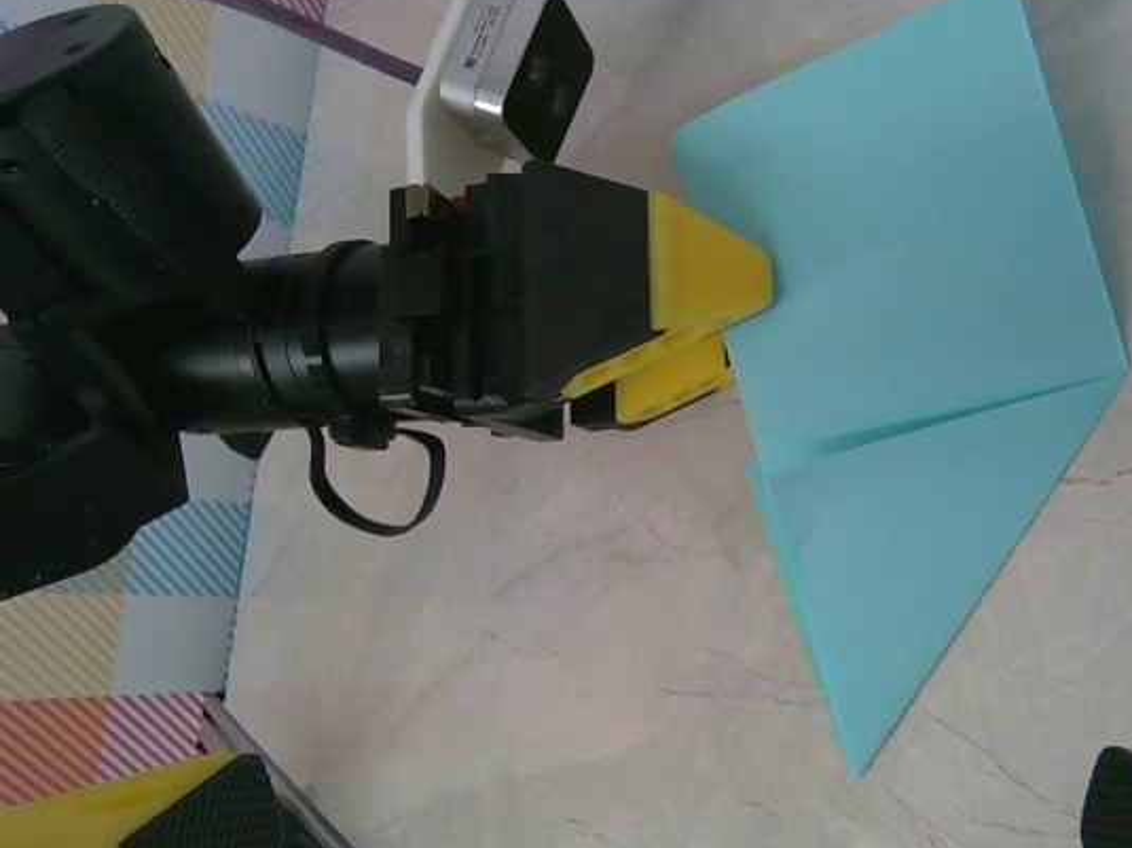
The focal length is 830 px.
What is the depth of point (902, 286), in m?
0.213
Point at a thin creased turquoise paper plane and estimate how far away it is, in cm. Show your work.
Position in the image: (934, 362)
Edges: (752, 428), (1113, 321)
Apparent size = √((1113 - 752)² + (428 - 321)²) = 377 px
Real size ≈ 9.2 cm
Depth = focal length × real size / apparent size = 830 × 9.2 / 377 = 20.3 cm
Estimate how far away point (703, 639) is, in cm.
28.8
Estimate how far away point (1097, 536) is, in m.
0.195
